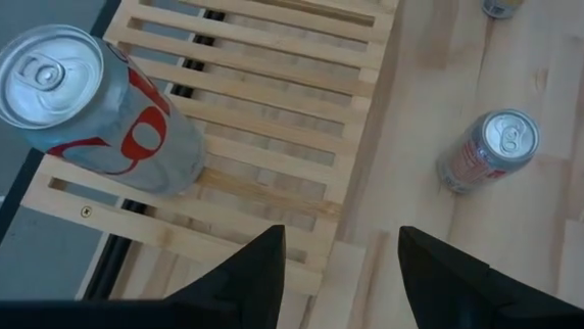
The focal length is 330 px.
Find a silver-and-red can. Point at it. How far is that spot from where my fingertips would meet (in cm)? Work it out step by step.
Where the fingertips would meet: at (350, 245), depth: about 11.0 cm
Silver-and-red can: at (74, 93), depth: about 14.9 cm
Ahead = object depth - fingertip depth = 14.9 - 11.0 = 3.9 cm
Right of the fingertips: about -12.2 cm
Down from the fingertips: about -6.2 cm
Straight-line distance = sqrt(ahead^2 + right^2 + down^2) = sqrt(3.9^2 + (-12.2)^2 + (-6.2)^2) = 14.2 cm
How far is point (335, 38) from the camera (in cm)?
29.6
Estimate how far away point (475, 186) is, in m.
0.385
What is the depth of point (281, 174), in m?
0.265
